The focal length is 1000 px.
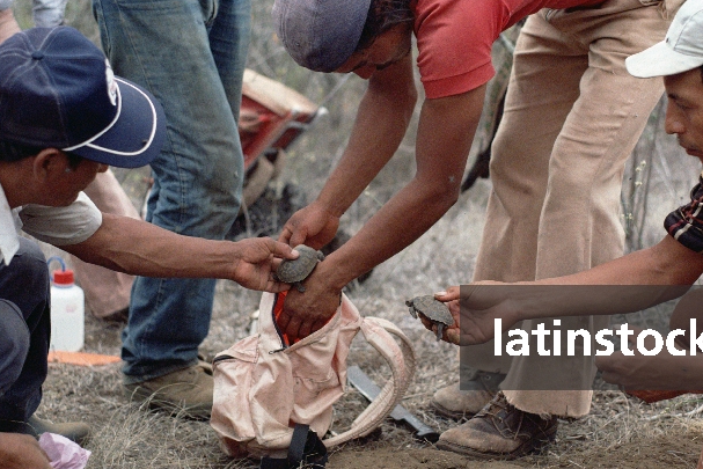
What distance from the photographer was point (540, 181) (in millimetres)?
3144

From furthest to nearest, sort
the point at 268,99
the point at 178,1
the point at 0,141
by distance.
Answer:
the point at 268,99 > the point at 178,1 > the point at 0,141

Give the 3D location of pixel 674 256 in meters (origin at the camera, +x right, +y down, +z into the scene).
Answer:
(0.83, 0.06, 2.52)

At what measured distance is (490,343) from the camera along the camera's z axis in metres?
3.20

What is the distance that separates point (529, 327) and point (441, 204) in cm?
60

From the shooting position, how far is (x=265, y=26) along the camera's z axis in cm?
658

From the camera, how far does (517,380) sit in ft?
9.68

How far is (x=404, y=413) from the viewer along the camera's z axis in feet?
10.6

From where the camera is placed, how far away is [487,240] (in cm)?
326

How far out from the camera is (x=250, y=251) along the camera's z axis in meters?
2.78

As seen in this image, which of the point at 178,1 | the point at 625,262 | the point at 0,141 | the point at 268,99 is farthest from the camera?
the point at 268,99

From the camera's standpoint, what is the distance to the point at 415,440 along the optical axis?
3121mm

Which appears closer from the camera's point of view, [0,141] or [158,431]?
[0,141]

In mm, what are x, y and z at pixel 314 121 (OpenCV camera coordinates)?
(-181, -558, 4904)

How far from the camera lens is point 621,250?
2.87 m

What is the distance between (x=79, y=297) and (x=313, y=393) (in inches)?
55.6

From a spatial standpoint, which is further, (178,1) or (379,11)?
(178,1)

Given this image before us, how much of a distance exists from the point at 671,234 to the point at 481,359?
3.33ft

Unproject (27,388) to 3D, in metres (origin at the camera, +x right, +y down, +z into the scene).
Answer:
(-0.87, 0.41, 2.73)

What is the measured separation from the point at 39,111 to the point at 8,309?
1.89 ft

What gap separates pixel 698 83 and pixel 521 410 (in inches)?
48.2

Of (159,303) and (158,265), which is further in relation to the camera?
(159,303)

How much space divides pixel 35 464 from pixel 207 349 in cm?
174
